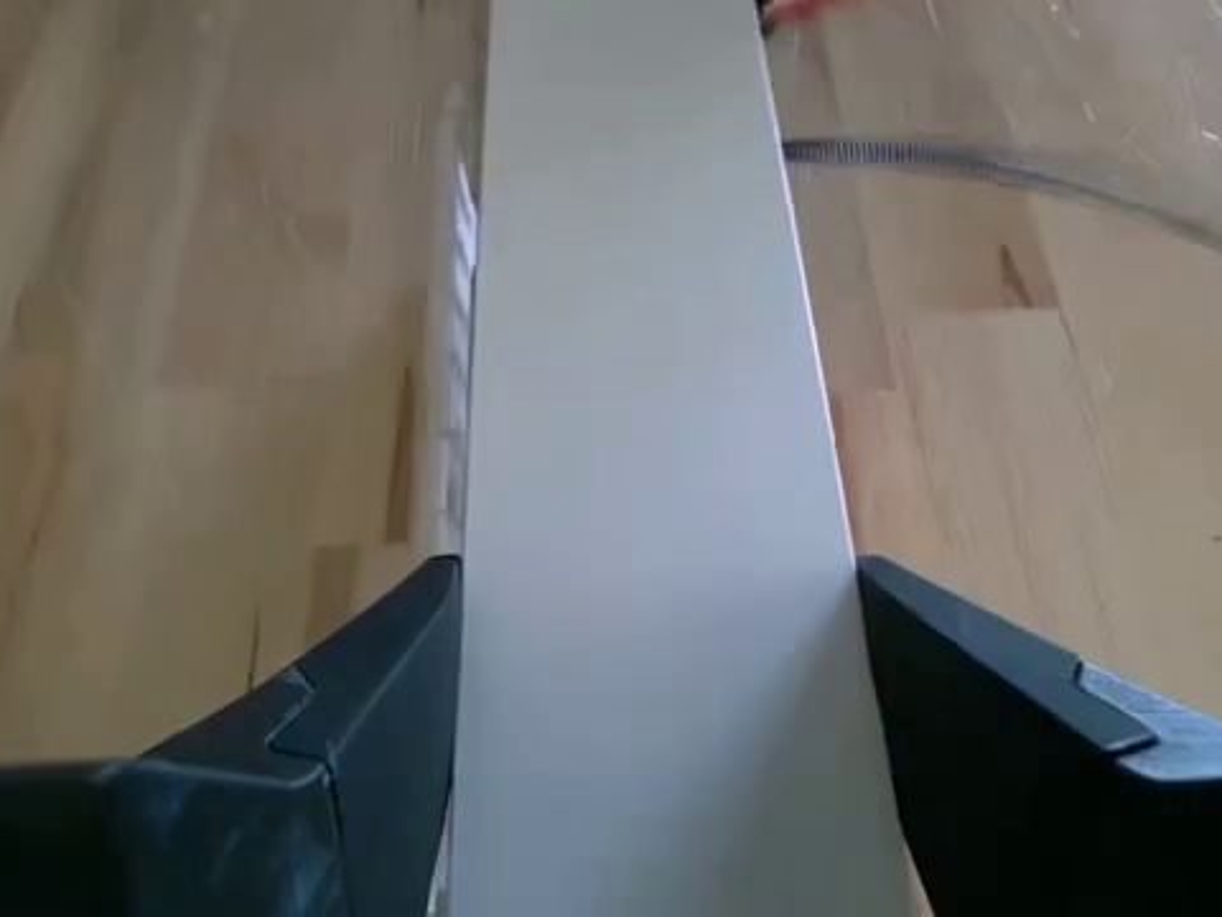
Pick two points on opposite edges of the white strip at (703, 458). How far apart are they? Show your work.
Actual size: about 4.8 cm
Endpoints: (472, 458), (833, 458)
Size in pixels = 833 - 472 = 361 px
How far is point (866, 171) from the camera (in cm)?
21.6
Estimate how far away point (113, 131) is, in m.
0.229
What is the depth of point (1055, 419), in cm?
18.5
